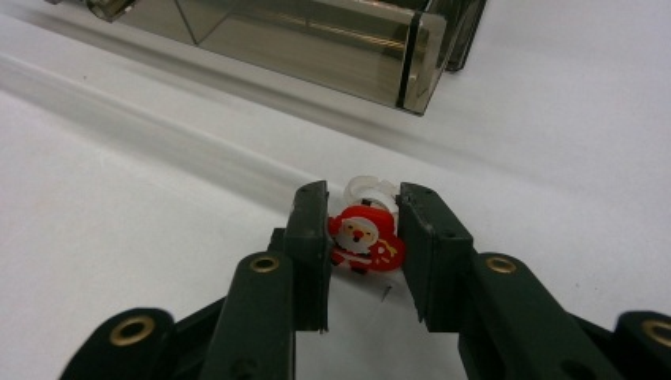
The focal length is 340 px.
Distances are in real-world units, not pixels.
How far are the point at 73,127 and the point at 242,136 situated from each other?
0.072m

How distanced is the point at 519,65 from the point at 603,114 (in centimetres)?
4.1

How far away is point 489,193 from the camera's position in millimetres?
121

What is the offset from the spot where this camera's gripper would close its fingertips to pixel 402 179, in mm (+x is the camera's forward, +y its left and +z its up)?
(13, -16, 12)

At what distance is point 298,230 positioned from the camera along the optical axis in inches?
2.84

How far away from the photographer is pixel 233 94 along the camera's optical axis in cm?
15.1

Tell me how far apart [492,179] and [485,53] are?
0.074m

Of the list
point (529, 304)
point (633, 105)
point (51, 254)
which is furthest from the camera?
point (633, 105)

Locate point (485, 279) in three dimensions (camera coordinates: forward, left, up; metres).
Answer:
(0.063, -0.028, -0.016)

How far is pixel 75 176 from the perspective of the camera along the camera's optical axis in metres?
0.128

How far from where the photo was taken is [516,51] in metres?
0.164

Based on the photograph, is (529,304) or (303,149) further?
(303,149)

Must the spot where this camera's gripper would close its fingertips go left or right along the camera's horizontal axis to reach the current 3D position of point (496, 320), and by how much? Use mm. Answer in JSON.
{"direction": "right", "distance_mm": 17}

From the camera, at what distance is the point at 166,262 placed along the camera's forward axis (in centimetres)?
11.0

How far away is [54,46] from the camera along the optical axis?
0.172 metres

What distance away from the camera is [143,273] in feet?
0.354

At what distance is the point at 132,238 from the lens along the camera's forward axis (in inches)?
4.50

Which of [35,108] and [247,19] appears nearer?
[247,19]

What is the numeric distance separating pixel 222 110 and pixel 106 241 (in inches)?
2.62

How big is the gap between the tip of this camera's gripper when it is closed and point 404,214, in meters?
0.028

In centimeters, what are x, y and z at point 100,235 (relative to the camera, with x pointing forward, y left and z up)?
(11.5, 7.9, -1.5)

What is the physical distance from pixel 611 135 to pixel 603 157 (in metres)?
0.014

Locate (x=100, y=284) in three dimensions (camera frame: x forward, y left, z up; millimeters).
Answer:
(106, 73, -29)

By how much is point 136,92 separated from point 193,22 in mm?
64

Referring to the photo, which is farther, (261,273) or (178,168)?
(178,168)

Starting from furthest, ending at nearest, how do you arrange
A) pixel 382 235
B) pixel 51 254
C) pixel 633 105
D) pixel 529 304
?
pixel 633 105, pixel 51 254, pixel 382 235, pixel 529 304

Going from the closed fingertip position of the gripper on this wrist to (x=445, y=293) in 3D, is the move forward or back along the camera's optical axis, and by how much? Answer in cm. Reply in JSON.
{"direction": "back", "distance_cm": 4.1}
